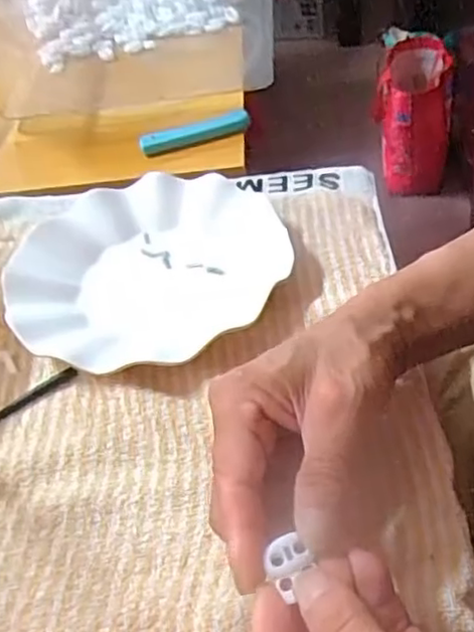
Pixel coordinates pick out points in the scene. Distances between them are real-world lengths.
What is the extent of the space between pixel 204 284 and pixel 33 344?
11.4 centimetres

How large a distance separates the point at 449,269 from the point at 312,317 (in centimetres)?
10.5

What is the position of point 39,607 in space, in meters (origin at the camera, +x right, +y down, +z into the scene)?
(-0.091, 0.137, 0.328)

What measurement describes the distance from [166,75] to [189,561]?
0.557 metres

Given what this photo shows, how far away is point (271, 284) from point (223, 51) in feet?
1.390

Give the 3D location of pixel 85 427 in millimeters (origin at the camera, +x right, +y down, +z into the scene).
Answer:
(-84, 63, 394)

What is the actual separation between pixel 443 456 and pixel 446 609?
0.259 ft

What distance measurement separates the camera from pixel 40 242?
1.602 ft

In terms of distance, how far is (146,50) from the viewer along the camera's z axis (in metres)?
0.740

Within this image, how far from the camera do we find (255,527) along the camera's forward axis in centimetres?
26.8

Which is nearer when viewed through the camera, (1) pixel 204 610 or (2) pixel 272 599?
(2) pixel 272 599

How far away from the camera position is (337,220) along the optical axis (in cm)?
48.8

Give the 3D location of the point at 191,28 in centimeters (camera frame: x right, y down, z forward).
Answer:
(-4.8, -32.8, 75.9)

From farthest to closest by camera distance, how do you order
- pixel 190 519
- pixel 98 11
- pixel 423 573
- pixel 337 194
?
pixel 98 11 → pixel 337 194 → pixel 190 519 → pixel 423 573

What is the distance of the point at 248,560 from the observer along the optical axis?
26.4cm

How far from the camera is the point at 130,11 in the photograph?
0.786m

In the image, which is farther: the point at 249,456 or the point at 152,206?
the point at 152,206

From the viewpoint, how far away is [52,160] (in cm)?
63.8

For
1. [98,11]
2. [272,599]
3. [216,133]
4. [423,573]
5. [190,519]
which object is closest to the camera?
[272,599]

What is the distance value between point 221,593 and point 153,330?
17.7 centimetres

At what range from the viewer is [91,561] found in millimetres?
339

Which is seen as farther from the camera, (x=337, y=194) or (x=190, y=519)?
(x=337, y=194)

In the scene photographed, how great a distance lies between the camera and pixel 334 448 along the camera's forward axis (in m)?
0.272
